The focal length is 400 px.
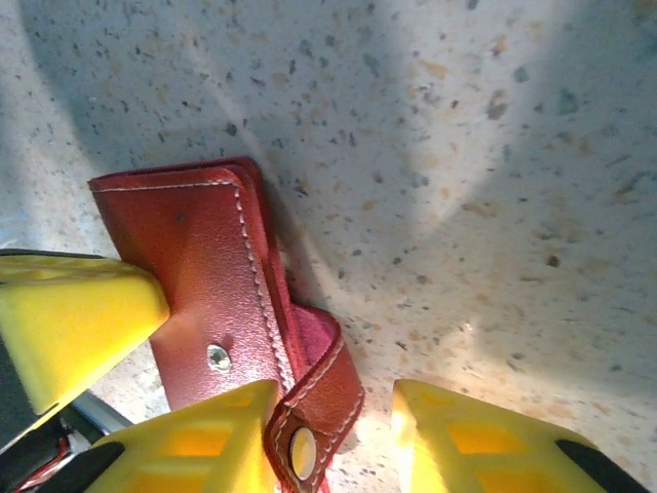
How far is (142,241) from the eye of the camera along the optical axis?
0.389 feet

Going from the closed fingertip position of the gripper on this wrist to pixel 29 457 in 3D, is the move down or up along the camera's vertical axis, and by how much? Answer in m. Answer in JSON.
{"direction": "down", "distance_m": 0.143}

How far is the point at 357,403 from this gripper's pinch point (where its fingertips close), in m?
0.02

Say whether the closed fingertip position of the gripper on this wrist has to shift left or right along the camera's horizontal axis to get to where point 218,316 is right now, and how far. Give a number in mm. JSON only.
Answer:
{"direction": "left", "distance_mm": 32}

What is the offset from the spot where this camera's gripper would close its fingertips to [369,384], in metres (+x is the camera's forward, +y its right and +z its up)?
(0.016, 0.009, -0.002)

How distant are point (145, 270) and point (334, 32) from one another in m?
0.09

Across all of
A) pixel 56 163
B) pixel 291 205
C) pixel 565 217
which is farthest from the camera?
pixel 56 163

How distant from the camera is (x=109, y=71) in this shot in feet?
0.39

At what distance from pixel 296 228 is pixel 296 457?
0.05 metres

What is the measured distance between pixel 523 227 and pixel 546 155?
1.3cm

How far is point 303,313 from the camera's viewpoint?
107 mm

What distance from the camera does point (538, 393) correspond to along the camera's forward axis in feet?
0.26

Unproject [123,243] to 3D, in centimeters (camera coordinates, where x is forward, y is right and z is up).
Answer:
(12.6, -6.5, 0.2)

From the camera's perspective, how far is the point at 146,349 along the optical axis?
0.19m

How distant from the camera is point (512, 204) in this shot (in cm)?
6.8

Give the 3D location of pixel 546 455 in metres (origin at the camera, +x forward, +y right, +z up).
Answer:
(0.059, 0.032, -0.030)

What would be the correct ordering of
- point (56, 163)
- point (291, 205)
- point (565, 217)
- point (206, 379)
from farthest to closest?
point (56, 163) → point (206, 379) → point (291, 205) → point (565, 217)

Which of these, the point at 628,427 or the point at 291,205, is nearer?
the point at 628,427

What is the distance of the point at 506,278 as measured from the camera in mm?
74

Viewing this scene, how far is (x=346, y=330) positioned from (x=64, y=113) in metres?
0.13

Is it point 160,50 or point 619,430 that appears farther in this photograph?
point 160,50

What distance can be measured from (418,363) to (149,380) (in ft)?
0.54

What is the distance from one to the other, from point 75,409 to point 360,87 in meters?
0.37

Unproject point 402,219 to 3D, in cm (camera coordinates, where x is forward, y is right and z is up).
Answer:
(8.2, 1.5, 0.6)

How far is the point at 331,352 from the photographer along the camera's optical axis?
0.10 m

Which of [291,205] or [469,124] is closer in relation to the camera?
[469,124]

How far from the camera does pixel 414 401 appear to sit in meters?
0.08
